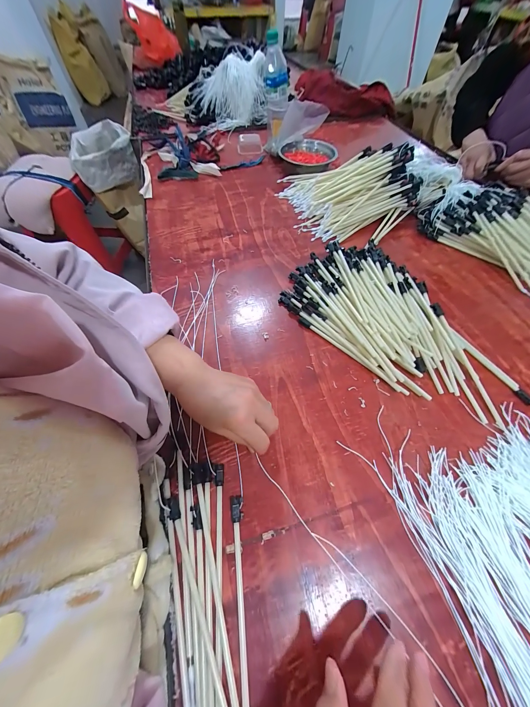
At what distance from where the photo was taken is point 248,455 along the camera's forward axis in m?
0.308

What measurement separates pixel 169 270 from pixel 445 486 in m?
0.556

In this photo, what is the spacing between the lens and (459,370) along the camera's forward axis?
368 millimetres

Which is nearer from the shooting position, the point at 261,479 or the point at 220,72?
the point at 261,479

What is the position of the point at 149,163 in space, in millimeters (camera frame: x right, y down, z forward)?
(-357, -589, 751)

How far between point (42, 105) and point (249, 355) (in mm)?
2654

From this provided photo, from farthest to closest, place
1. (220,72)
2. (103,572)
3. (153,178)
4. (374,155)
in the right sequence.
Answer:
(220,72) → (153,178) → (374,155) → (103,572)

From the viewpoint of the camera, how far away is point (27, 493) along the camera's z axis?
0.435 ft

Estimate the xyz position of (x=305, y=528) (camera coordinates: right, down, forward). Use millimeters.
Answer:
(45, 193, 268)

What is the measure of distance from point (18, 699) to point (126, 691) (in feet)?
0.205

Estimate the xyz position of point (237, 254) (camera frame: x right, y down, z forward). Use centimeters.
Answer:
(-6.0, -21.4, 52.2)

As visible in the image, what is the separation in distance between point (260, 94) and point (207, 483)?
1.225 meters

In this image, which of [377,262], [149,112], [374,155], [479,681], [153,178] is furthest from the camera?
[149,112]

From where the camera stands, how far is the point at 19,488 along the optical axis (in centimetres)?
13.0

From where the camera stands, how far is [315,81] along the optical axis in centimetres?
92.9

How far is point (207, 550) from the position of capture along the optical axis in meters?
0.252

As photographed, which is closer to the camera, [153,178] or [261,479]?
[261,479]

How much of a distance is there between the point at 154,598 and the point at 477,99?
1282 mm

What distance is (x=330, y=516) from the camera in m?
0.274

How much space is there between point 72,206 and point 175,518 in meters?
1.446

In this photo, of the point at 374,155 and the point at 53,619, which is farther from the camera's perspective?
the point at 374,155

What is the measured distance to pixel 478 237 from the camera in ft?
1.649

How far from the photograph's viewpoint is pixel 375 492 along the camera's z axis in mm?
287
